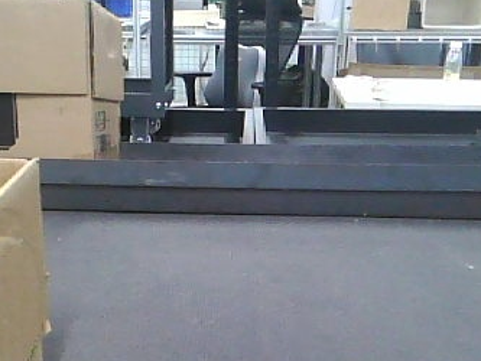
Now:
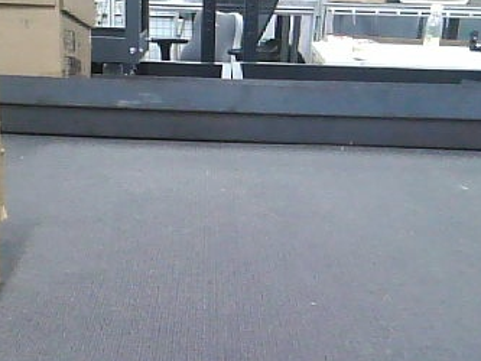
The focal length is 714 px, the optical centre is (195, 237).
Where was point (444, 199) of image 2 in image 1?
[449, 282]
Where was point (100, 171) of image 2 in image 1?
[130, 252]
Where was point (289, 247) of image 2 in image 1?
[303, 341]
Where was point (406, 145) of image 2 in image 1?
[417, 215]
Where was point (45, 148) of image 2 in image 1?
[80, 226]
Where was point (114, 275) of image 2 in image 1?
out of view
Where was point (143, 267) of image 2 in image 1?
out of view
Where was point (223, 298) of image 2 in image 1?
out of view
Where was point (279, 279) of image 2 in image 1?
out of view
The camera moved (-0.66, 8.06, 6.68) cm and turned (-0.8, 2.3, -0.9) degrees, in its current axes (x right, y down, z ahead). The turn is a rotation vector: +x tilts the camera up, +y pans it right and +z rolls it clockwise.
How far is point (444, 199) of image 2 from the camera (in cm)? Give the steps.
In image 1: (449, 282)
Lens distortion: small
Corrected for the turn = (449, 282) rotated by (0.8, -2.3, 0.9) degrees = (416, 275)
Shift in y = 275 - 199 = 76 px
Pixels from centre = 275 - 237 = 38 px
Depth = (focal length * move down - pixels from centre * move ahead) / shift = (714 * 8.06 - 38 * 6.68) / 76 = (5754.84 - 253.84) / 76 = 5501 / 76 = 72.4 cm
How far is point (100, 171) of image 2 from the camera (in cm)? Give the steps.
In image 1: (130, 252)
Lens distortion: small
Corrected for the turn = (130, 252) rotated by (0.8, -2.3, 0.9) degrees = (101, 241)
Shift in y = 241 - 171 = 70 px
Pixels from centre = 241 - 237 = 4 px
Depth = (focal length * move down - pixels from centre * move ahead) / shift = (714 * 8.06 - 4 * 6.68) / 70 = (5754.84 - 26.72) / 70 = 5728.12 / 70 = 81.8 cm
